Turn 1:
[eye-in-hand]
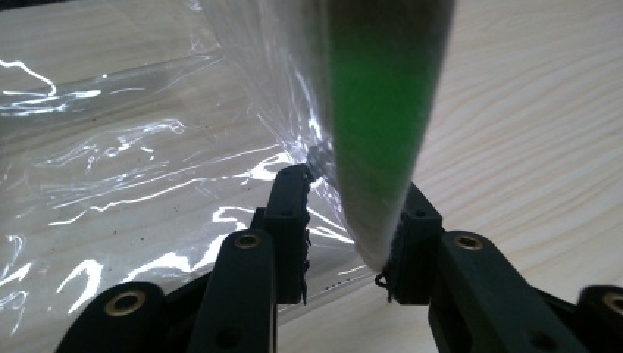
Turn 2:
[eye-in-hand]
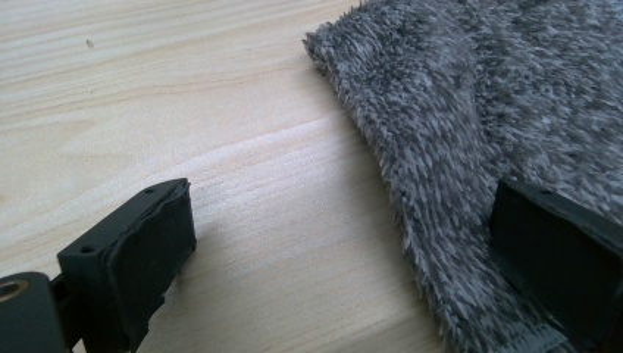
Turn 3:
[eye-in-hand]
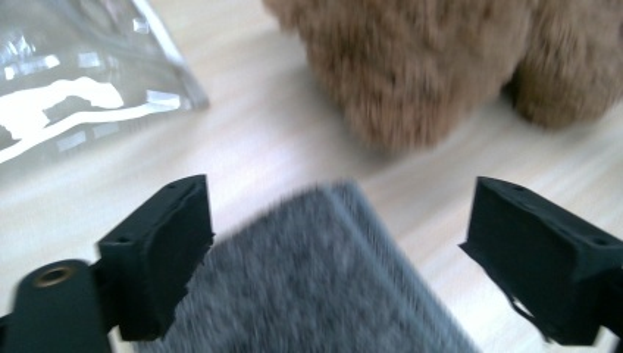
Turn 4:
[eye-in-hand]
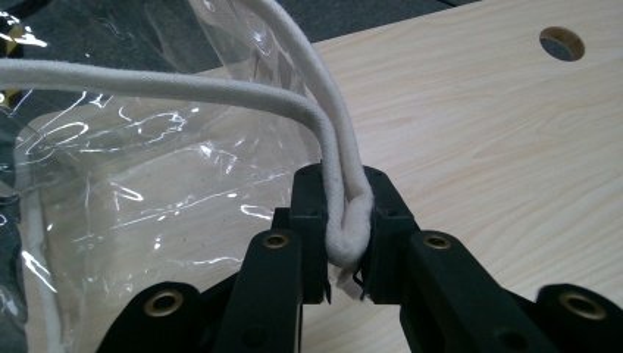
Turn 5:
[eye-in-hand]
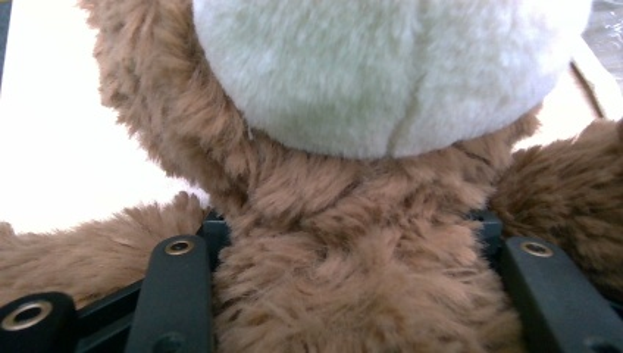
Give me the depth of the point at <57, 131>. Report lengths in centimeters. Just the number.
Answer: 16.1
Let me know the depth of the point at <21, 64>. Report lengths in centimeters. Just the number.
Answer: 17.4
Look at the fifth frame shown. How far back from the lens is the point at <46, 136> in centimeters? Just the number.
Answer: 16.0
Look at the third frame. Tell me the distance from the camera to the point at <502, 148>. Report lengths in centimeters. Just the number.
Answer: 22.8
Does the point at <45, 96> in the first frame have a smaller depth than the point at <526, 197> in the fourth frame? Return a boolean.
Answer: true
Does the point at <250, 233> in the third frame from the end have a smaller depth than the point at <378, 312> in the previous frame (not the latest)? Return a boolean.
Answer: true
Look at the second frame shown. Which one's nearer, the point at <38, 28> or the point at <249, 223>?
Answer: point at <249, 223>
